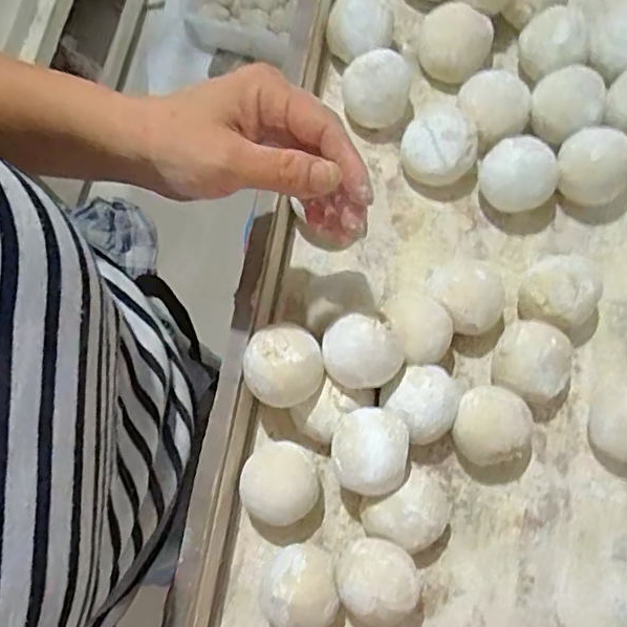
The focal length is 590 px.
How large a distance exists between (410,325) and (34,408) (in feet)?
0.811

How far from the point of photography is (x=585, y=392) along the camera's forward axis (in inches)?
16.90

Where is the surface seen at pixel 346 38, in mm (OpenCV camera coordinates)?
(25, -208, 491)

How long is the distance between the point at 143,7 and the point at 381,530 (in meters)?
1.672

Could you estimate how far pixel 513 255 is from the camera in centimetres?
46.9

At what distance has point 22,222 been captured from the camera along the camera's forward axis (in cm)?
24.7

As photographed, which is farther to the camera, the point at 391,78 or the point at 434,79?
the point at 434,79

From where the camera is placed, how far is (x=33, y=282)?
0.799 ft

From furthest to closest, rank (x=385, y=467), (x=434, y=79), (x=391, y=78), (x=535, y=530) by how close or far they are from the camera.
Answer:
(x=434, y=79)
(x=391, y=78)
(x=535, y=530)
(x=385, y=467)

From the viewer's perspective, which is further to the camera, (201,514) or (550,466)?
(550,466)

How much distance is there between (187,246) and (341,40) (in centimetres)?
39.1

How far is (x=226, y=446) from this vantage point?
14.98 inches

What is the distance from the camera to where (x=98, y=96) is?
0.337m

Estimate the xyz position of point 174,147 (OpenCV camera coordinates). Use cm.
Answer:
(-7.1, -8.1, 31.2)

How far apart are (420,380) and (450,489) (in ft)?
0.287

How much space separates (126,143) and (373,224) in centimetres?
21.0

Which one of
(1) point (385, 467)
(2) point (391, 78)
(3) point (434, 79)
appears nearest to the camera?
(1) point (385, 467)

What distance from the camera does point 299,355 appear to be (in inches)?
14.82

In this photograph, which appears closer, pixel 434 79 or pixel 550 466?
pixel 550 466

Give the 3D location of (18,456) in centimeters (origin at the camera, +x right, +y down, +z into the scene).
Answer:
(-11.5, 5.7, 22.3)

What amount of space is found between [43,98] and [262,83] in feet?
0.412

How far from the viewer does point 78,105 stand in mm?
337

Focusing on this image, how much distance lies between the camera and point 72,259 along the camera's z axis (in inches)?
10.65
